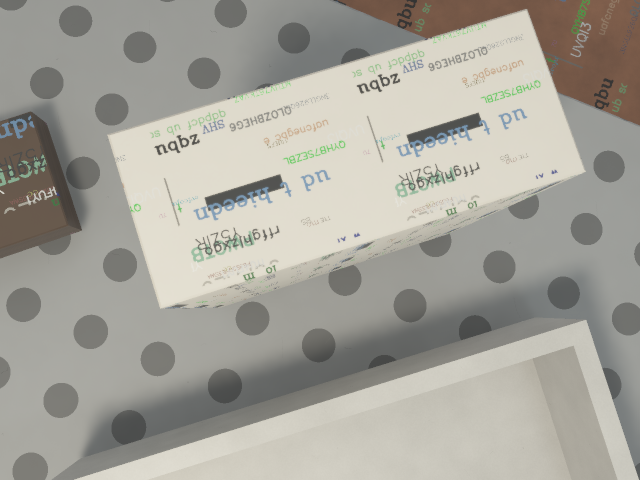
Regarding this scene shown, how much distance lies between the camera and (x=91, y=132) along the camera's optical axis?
0.434 meters

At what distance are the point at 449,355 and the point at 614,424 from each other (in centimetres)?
9.2

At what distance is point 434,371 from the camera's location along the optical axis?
1.165 ft

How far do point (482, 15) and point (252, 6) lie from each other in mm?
894

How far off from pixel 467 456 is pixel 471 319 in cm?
8.6

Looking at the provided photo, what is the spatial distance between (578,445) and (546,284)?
10.2 cm

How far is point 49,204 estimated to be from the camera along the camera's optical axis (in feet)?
1.314

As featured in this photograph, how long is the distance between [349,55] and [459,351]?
0.206 m

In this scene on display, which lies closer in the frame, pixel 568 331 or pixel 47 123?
pixel 568 331

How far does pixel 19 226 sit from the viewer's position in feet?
1.307

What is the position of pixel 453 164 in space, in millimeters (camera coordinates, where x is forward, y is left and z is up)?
(232, -46, 26)

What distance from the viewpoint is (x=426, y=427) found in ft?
1.388

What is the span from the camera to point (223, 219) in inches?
8.90

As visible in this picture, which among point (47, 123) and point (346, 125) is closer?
point (346, 125)

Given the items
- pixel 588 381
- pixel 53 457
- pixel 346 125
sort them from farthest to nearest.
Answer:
1. pixel 53 457
2. pixel 588 381
3. pixel 346 125

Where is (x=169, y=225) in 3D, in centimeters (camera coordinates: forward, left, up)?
(22.5, 5.0, 0.5)

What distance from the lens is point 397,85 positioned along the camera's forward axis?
233mm

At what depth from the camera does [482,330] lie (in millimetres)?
434

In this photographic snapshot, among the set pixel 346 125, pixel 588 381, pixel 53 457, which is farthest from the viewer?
pixel 53 457

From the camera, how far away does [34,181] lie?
0.401m

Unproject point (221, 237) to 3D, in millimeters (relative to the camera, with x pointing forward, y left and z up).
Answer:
(225, 33, 1)

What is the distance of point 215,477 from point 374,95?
0.280m
